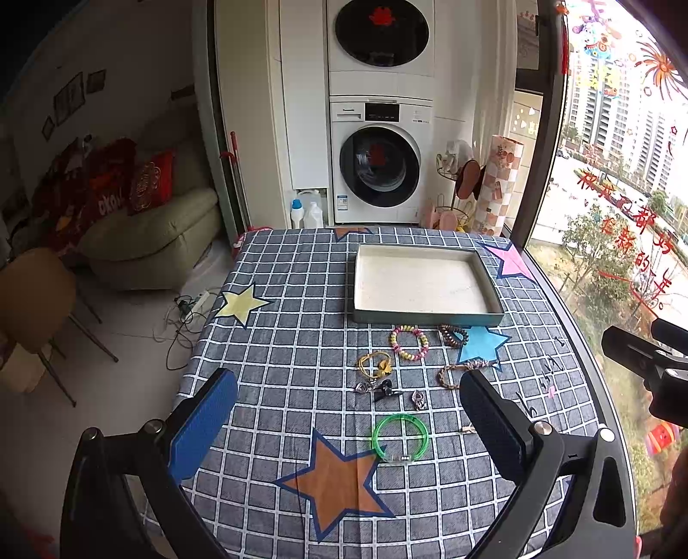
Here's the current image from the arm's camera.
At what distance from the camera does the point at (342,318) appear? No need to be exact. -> 49 cm
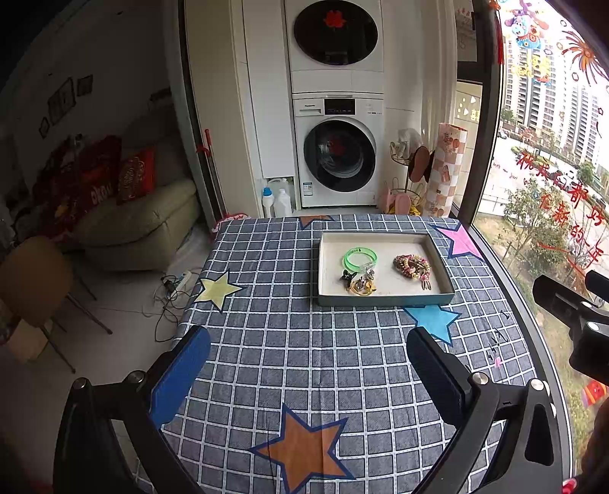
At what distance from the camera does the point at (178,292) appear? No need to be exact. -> 123 cm
